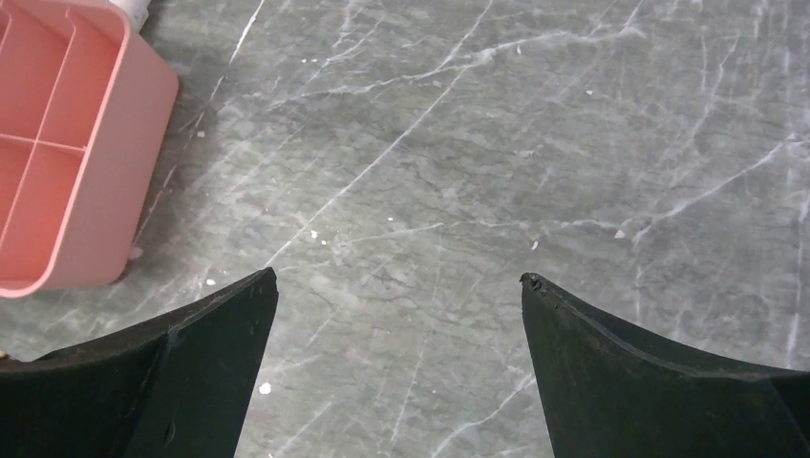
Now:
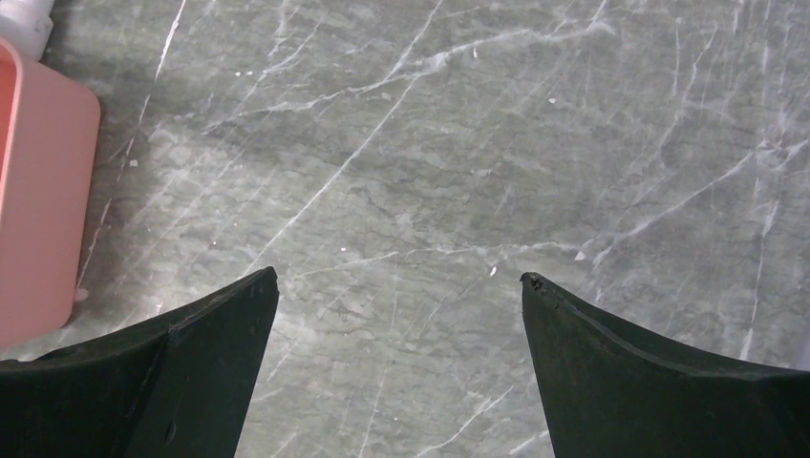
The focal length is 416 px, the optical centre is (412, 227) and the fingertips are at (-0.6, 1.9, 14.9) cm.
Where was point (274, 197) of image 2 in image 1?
[328, 169]
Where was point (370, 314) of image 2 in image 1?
[413, 283]
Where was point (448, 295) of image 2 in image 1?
[490, 267]
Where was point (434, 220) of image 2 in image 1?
[478, 195]
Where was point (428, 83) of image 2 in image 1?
[475, 74]
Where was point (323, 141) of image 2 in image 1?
[377, 120]
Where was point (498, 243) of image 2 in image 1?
[539, 219]
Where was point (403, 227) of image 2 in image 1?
[449, 200]
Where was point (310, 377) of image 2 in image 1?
[350, 344]
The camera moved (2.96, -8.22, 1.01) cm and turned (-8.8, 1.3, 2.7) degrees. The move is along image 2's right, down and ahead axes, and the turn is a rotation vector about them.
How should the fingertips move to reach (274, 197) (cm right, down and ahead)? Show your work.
Match in image 1: (328, 169)
Lens distortion: small
With the camera's turn undone = (328, 169) rotated by (8.8, -1.3, -2.7) degrees = (311, 106)
Disparity in y = 106 − 197 = -91 px
Pixels from centre = 106 − 227 = -121 px
Depth = (focal length × move down − pixels from centre × move ahead) ÷ disparity = (416 × (-8.22) − (-121) × 1.01) ÷ (-91) = (-3419.52 − (-122.21)) ÷ (-91) = -3297.31 ÷ (-91) = 36.2 cm
Right of the camera = (x − centre x) × depth ÷ focal length = (274 − 412) × 36.2 ÷ 416 = -12.0 cm
Down from the camera = (y − centre y) × depth ÷ focal length = (197 − 227) × 36.2 ÷ 416 = -2.6 cm
Offset = (right, down, depth) − fingertips = (-12.0, -2.6, 36.2) − (-0.6, 1.9, 14.9) = (-11.4, -4.5, 21.3) cm
Between the fingers? no
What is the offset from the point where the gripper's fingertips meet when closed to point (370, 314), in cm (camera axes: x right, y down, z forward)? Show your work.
Match in image 1: (413, 283)
Lens distortion: small
With the camera's turn undone = (413, 283) rotated by (8.8, -1.3, -2.7) degrees = (405, 219)
Disparity in y = 219 − 314 = -95 px
Pixels from centre = 219 − 227 = -8 px
Depth = (focal length × move down − pixels from centre × move ahead) ÷ disparity = (416 × (-8.22) − (-8) × 1.01) ÷ (-95) = (-3419.52 − (-8.08)) ÷ (-95) = -3411.44 ÷ (-95) = 35.9 cm
Right of the camera = (x − centre x) × depth ÷ focal length = (370 − 412) × 35.9 ÷ 416 = -3.6 cm
Down from the camera = (y − centre y) × depth ÷ focal length = (314 − 227) × 35.9 ÷ 416 = 7.5 cm
Offset = (right, down, depth) − fingertips = (-3.6, 7.5, 35.9) − (-0.6, 1.9, 14.9) = (-3.0, 5.6, 21.0) cm
Between the fingers? no
